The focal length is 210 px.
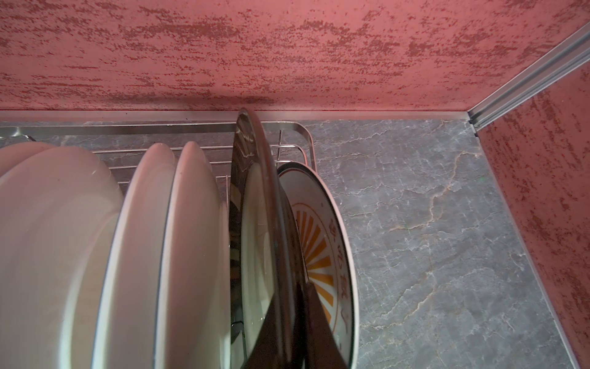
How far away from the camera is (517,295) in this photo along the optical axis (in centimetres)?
30.6

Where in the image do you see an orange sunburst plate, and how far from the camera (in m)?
[319, 243], 0.153 m

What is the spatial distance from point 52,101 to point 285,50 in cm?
35.7

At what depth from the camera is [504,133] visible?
1.373 ft

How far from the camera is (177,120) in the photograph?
1.108 ft

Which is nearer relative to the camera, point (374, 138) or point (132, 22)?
point (132, 22)

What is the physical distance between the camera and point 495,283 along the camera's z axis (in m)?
0.31

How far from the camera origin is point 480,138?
18.32 inches

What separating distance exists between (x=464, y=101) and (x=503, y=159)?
0.446ft

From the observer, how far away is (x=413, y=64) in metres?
0.31

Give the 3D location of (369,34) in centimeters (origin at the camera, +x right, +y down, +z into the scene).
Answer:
(9.9, -17.1, 26.1)

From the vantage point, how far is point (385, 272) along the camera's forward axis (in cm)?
29.2

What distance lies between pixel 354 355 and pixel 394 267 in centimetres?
22.9

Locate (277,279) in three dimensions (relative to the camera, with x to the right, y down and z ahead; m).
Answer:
(-0.005, 0.031, 0.070)

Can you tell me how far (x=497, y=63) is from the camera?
1.099 ft

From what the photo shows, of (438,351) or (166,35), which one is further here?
(438,351)

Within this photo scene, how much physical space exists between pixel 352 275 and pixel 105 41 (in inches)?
13.30
